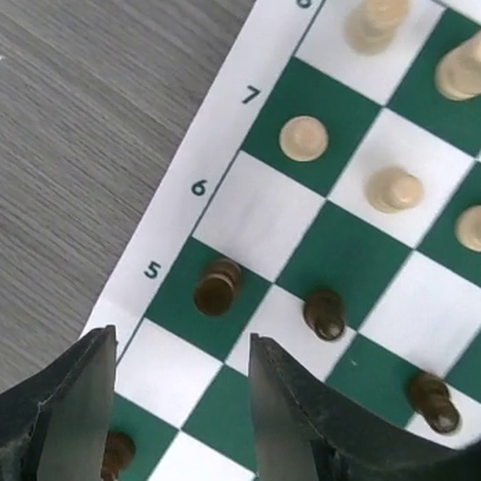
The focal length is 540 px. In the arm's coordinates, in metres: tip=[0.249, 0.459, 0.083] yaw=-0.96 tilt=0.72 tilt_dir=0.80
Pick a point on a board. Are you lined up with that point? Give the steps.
Board: pixel (443, 309)
Spot straight below the gripper: (197, 319)
Error right in the image ≈ 0.086 m
Error up in the image ≈ -0.001 m
Image right, in the arm's axes = (cos(yaw), sin(yaw)) = (cos(-0.96), sin(-0.96)) = (0.574, -0.819)
Image up, in the arm's axes = (-sin(yaw), cos(yaw)) = (0.819, 0.574)
Move = error right × image right + error up × image up = 0.086 × (0.574, -0.819) + (-0.001) × (0.819, 0.574) = (0.049, -0.071) m
New position = tip + move = (0.249, 0.459) + (0.049, -0.071) = (0.298, 0.388) m
Length of the move = √(0.049² + (-0.071)²) = 0.086 m
Lined up (within 0.02 m)? 0.086 ≥ 0.02, so no
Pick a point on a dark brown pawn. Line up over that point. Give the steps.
Dark brown pawn: pixel (427, 392)
Spot straight below the gripper: (197, 319)
Error right in the image ≈ 0.081 m
Error up in the image ≈ -0.029 m
Image right, in the arm's axes = (cos(yaw), sin(yaw)) = (cos(-0.96), sin(-0.96)) = (0.574, -0.819)
Image up, in the arm's axes = (-sin(yaw), cos(yaw)) = (0.819, 0.574)
Move = error right × image right + error up × image up = 0.081 × (0.574, -0.819) + (-0.029) × (0.819, 0.574) = (0.023, -0.083) m
New position = tip + move = (0.249, 0.459) + (0.023, -0.083) = (0.272, 0.376) m
Length of the move = √(0.023² + (-0.083)²) = 0.086 m
Lined up before the move (within 0.02 m)? 0.086 ≥ 0.02, so no
